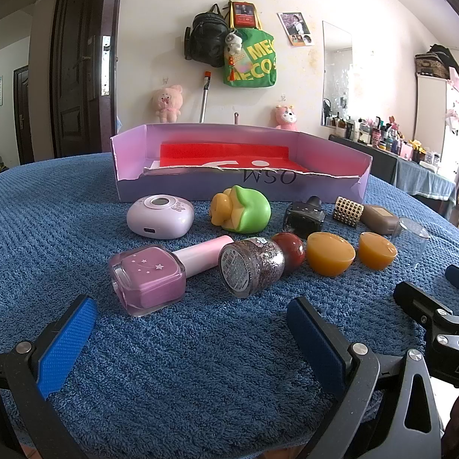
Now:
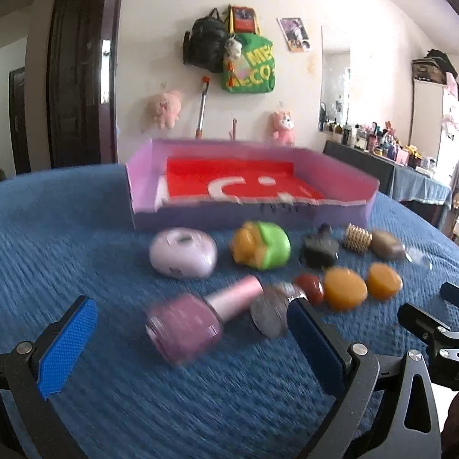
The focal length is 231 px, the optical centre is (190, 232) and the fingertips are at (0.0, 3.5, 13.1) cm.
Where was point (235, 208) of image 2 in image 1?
[216, 175]
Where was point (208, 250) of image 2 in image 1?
[184, 211]
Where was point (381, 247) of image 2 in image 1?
[374, 219]
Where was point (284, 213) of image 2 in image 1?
[268, 183]
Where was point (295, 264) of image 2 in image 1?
[278, 230]
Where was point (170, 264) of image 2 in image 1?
[144, 224]
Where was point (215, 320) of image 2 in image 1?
[178, 269]
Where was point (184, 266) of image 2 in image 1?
[158, 226]
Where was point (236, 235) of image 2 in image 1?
[214, 198]
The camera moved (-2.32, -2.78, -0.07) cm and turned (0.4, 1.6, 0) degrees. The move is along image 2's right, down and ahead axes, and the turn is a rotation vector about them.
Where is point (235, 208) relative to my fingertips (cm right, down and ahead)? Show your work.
In image 1: (216, 175)
Lens distortion: small
With the camera's turn undone = (216, 175) rotated by (-0.4, -1.6, 0) degrees = (209, 177)
Shift in y = 177 - 208 = -31 px
Pixels from centre = 177 - 232 = -55 px
Depth = (focal length × move down - pixels from centre × move ahead) / shift = (231 × (-2.78) - (-55) × (-0.07)) / (-31) = (-642.18 - 3.85) / (-31) = -646.03 / (-31) = 20.8 cm
Right of the camera = (x - centre x) × depth / focal length = (235 - 190) × 20.8 / 231 = 4.1 cm
Down from the camera = (y - centre y) × depth / focal length = (208 - 232) × 20.8 / 231 = -2.2 cm
Offset = (right, down, depth) - fingertips = (4.1, -2.2, 20.8) - (0.0, 3.5, 13.1) = (4.1, -5.7, 7.7) cm
Between the fingers? no
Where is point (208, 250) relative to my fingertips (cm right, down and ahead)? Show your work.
In image 1: (184, 211)
Lens distortion: small
With the camera's turn undone = (184, 211) rotated by (-0.4, -1.6, 0) degrees = (178, 213)
Shift in y = 213 - 250 = -37 px
Pixels from centre = 213 - 232 = -19 px
Depth = (focal length × move down - pixels from centre × move ahead) / shift = (231 × (-2.78) - (-19) × (-0.07)) / (-37) = (-642.18 - 1.33) / (-37) = -643.51 / (-37) = 17.4 cm
Right of the camera = (x - centre x) × depth / focal length = (208 - 190) × 17.4 / 231 = 1.4 cm
Down from the camera = (y - centre y) × depth / focal length = (250 - 232) × 17.4 / 231 = 1.4 cm
Offset = (right, down, depth) - fingertips = (1.4, 1.4, 17.4) - (0.0, 3.5, 13.1) = (1.4, -2.1, 4.3) cm
Between the fingers? no
